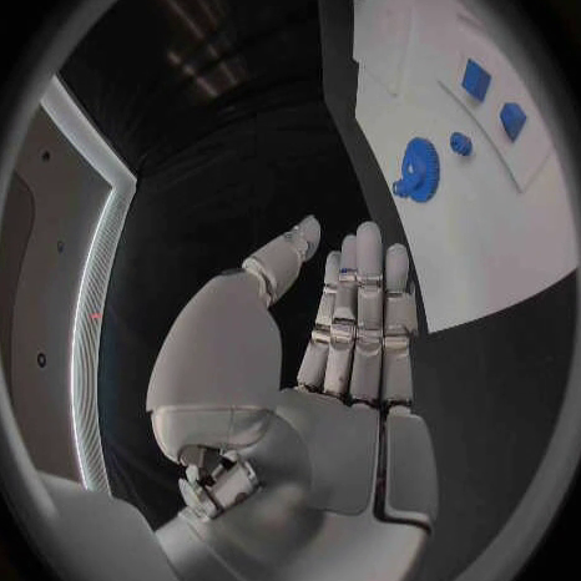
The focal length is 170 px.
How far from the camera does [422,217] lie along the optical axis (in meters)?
0.170

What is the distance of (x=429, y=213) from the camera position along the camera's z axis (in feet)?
0.504

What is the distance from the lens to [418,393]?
21.2 centimetres

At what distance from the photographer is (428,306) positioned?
7.05 inches

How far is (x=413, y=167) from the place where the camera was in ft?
0.463

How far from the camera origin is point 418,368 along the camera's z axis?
0.215 m

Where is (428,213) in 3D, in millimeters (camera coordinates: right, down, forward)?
(165, -74, 155)

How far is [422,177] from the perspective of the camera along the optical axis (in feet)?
0.445

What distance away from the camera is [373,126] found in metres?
0.237

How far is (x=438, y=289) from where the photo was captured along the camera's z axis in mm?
156

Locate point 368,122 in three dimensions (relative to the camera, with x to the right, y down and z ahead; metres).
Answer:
(0.152, -0.263, 0.250)

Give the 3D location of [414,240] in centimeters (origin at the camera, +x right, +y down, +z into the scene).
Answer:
(17.4, -5.7, 19.7)
